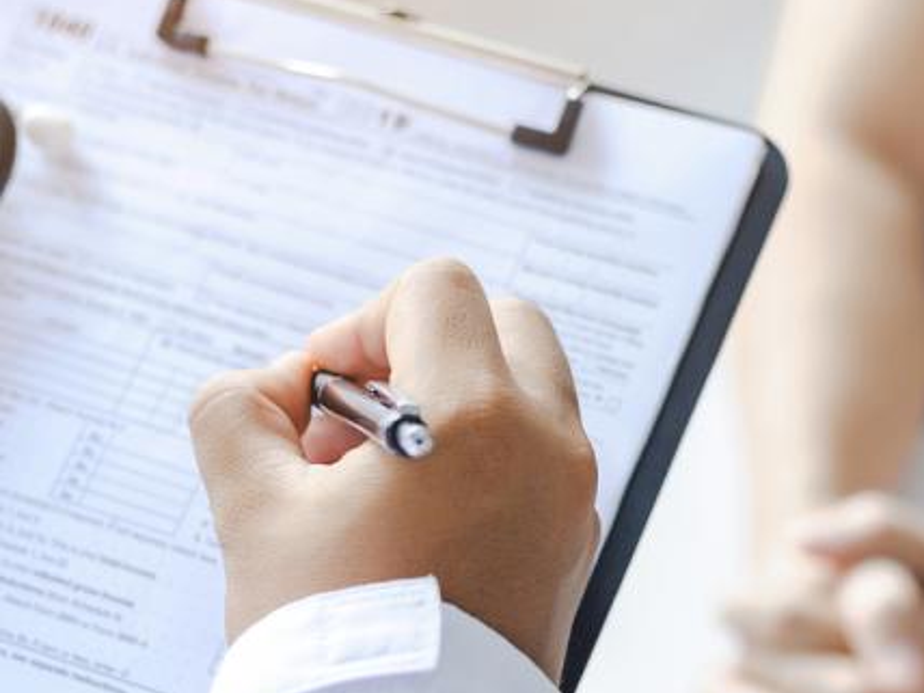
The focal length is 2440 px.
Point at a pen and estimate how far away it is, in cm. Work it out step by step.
Position in the image: (374, 413)
Opposite edges: (311, 378), (435, 445)
Apparent span = sqrt((435 - 311)^2 + (445 - 378)^2) = 141 px
Actual span ≈ 3.2 cm
Distance = focal length * actual span / apparent span = 2440 * 3.2 / 141 = 55.4 cm
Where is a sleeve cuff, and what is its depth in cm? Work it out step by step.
Position in the image: (385, 655)
Opposite edges: (229, 650), (558, 689)
Apparent span = sqrt((558 - 229)^2 + (689 - 650)^2) = 331 px
Actual span ≈ 7.5 cm
Distance = focal length * actual span / apparent span = 2440 * 7.5 / 331 = 55.3 cm
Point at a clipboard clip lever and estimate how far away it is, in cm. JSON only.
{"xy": [391, 26], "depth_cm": 67.8}
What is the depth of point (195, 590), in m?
0.610
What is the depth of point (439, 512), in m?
0.563
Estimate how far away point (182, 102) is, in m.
0.676
